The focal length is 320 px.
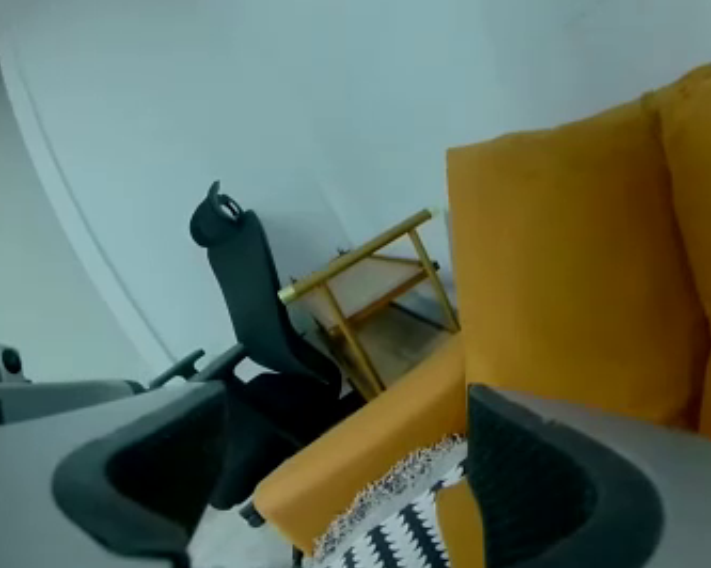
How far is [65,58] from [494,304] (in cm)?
182.1

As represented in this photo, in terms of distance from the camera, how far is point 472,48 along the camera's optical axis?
36.3 cm

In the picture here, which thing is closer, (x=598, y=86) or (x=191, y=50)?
(x=598, y=86)

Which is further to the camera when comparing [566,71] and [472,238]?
[472,238]

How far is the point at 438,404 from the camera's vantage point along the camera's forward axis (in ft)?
1.811

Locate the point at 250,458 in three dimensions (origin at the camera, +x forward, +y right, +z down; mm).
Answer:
(776, -261, 454)

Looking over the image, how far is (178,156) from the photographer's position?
1.115 m

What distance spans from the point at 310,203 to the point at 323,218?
0.081m

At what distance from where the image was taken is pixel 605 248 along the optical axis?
0.255 meters

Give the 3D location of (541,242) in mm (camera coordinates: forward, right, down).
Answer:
(326, 204, -41)

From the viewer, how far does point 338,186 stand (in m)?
1.114

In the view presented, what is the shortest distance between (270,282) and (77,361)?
1203mm

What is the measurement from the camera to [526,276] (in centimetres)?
35.7

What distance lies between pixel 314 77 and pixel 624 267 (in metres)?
0.862

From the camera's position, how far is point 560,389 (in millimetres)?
336

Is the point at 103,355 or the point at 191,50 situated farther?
the point at 103,355

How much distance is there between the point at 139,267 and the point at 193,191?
0.378m

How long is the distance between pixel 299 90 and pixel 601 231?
0.979 m

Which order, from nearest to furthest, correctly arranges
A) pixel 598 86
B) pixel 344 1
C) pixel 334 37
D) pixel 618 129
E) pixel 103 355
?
pixel 618 129
pixel 598 86
pixel 344 1
pixel 334 37
pixel 103 355

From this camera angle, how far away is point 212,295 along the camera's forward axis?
1.232m

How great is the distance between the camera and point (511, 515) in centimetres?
7.3

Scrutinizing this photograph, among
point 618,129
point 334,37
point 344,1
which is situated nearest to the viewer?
point 618,129

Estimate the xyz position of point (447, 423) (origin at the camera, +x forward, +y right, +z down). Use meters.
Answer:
(0.557, 0.163, 0.251)
